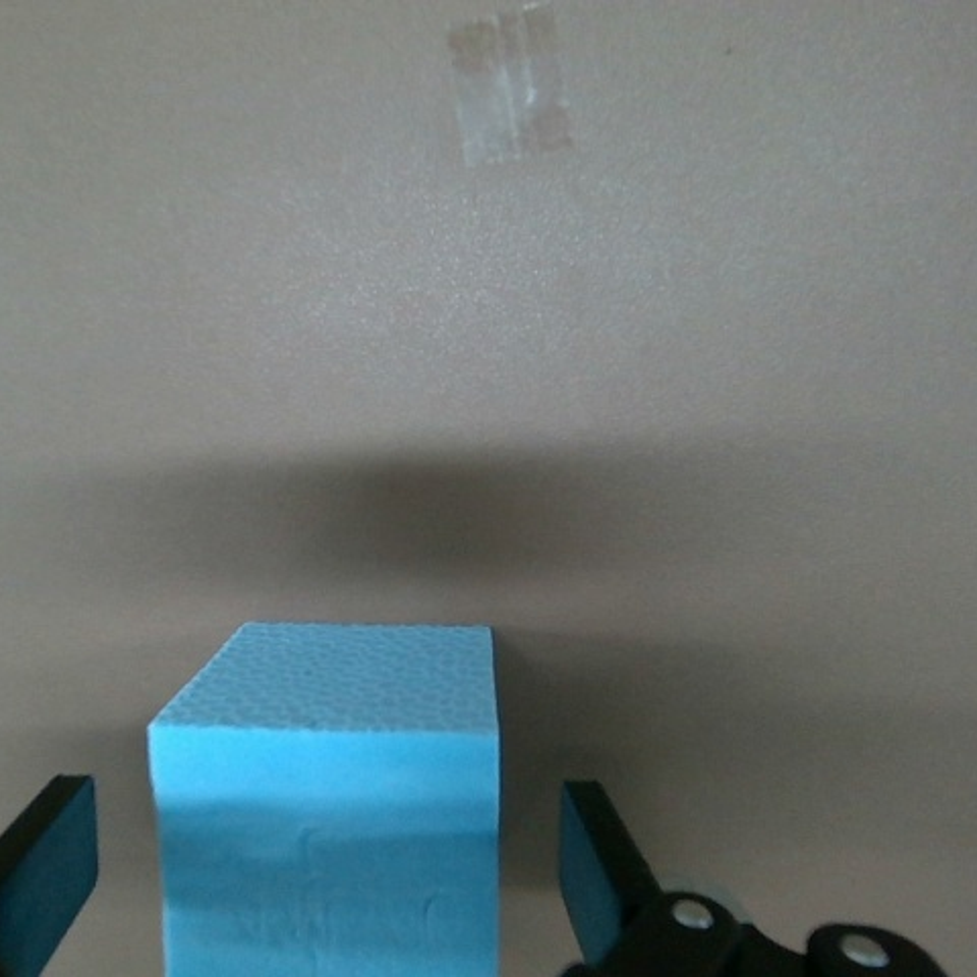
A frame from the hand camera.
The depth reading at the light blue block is 12 cm.
